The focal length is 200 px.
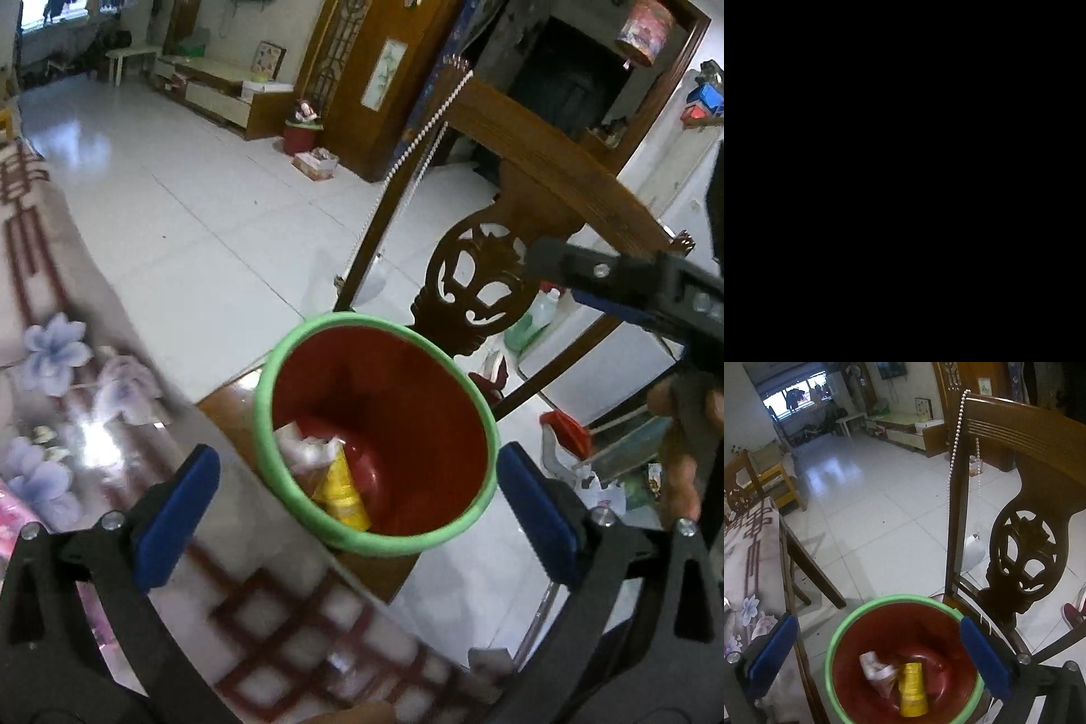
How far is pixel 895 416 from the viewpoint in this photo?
2.723 m

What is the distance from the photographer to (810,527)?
67.90 inches

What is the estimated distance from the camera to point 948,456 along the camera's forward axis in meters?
2.237

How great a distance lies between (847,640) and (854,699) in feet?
0.365

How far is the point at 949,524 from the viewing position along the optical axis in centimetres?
45.7

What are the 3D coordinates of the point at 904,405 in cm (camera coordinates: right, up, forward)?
(6.7, 212.3, 259.8)

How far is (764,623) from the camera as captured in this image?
0.811 feet

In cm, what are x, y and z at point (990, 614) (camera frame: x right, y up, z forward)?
(22.1, -17.3, 45.7)

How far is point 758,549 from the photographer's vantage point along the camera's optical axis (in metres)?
0.387

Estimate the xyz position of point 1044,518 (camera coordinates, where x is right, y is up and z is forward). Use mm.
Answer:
(222, 42, 263)

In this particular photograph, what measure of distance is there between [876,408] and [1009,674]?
158.19 inches

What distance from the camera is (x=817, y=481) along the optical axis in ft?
8.011

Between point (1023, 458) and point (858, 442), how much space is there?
3670 mm

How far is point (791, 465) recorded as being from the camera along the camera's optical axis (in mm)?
2238

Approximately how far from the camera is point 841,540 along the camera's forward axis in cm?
150.6

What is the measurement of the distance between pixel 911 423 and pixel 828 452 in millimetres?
1831

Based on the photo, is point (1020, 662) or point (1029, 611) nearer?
point (1020, 662)

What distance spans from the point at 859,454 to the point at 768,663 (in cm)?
314.9

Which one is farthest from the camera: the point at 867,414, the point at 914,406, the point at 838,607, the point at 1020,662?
the point at 867,414

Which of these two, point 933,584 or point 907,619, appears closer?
point 907,619

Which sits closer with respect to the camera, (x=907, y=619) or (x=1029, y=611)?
(x=907, y=619)

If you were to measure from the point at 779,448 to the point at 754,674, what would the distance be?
3.449 meters

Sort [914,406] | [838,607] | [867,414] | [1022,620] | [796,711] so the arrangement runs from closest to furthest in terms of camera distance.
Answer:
[796,711]
[1022,620]
[838,607]
[914,406]
[867,414]
